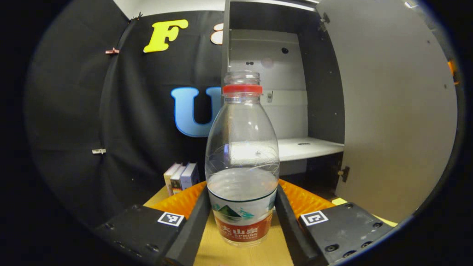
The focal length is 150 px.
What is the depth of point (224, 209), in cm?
9.2
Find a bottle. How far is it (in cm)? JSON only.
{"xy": [241, 148], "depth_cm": 9.7}
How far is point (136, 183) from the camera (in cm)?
66.2
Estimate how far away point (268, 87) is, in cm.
63.5
